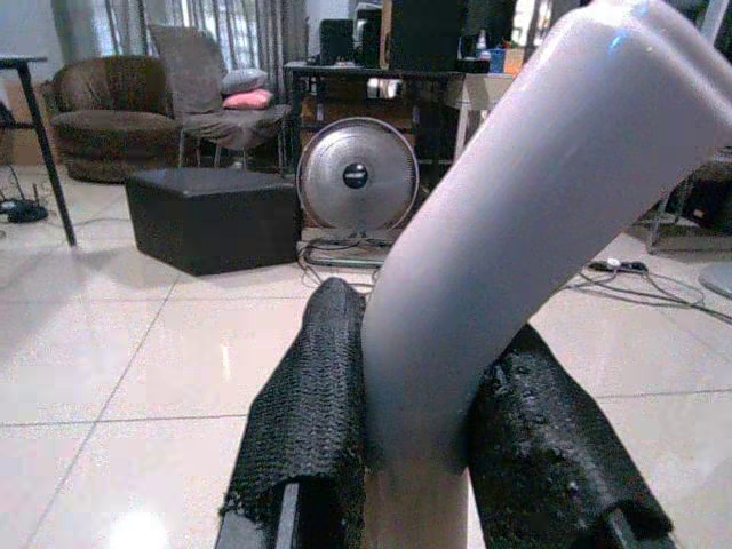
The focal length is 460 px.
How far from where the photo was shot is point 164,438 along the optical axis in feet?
2.836

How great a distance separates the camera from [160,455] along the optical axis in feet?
2.725

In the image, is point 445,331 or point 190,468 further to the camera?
point 190,468

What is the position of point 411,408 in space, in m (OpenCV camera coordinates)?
(0.007, 0.020, 0.069)

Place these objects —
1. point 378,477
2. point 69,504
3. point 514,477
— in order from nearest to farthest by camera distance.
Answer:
point 514,477 < point 378,477 < point 69,504

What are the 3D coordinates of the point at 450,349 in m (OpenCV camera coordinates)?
(0.012, 0.011, 0.065)

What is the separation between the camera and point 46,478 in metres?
0.783

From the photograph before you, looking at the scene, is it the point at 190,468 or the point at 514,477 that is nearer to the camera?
the point at 514,477

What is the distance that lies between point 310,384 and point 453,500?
40mm

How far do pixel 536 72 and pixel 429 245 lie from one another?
0.089 ft

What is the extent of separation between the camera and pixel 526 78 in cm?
6.3

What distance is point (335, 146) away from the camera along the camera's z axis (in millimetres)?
1496

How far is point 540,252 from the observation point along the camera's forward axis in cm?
6.1

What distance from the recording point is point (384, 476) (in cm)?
7.6

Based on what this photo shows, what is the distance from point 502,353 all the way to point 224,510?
42mm

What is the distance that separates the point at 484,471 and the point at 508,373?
14 millimetres

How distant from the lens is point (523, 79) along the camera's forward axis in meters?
0.064
